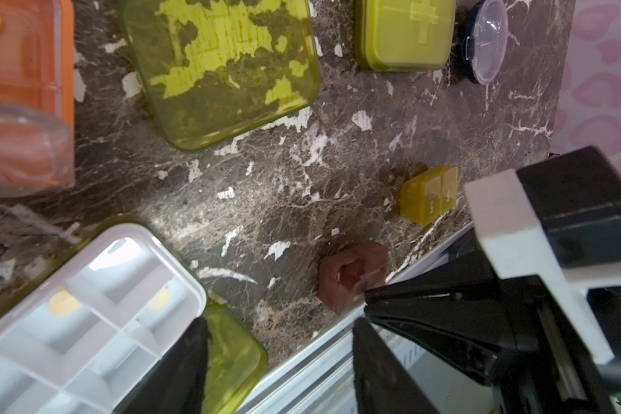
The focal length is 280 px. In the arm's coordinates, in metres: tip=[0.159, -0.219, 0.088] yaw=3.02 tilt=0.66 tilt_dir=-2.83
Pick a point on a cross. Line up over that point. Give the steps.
Cross: pixel (422, 11)
Going straight down, the gripper lands at: (197, 243)
Gap right in the image ≈ 0.161 m
Gap up in the image ≈ 0.131 m
Image right, in the arm's axes = (cos(yaw), sin(yaw)) = (cos(3.02), sin(3.02)) = (-0.993, 0.121)
Image up, in the arm's axes = (-sin(yaw), cos(yaw)) = (-0.121, -0.993)
Move = gap right × image right + gap up × image up = 0.161 × (-0.993, 0.121) + 0.131 × (-0.121, -0.993) = (-0.176, -0.111) m
New position = tip + move = (0.159, -0.219) + (-0.176, -0.111) = (-0.017, -0.330) m
Length of the move = √((-0.176)² + (-0.111)²) = 0.208 m
Lined up already (within 0.02 m)? 0.208 ≥ 0.02, so no
